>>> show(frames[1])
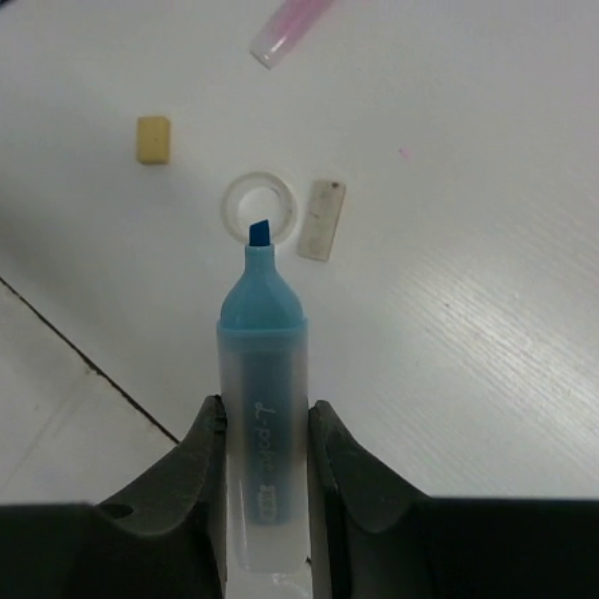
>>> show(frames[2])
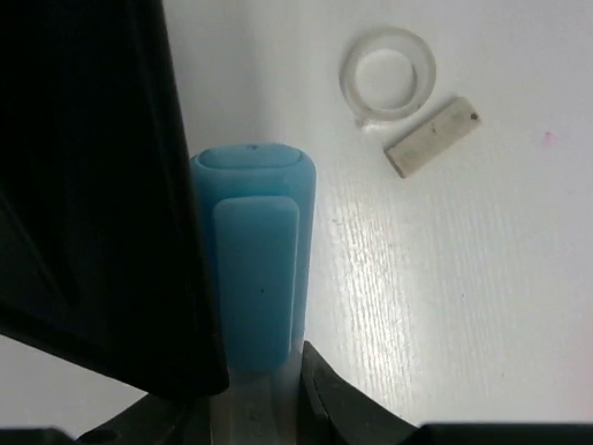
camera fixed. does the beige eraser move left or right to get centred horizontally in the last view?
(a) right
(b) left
b
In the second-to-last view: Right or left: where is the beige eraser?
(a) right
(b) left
b
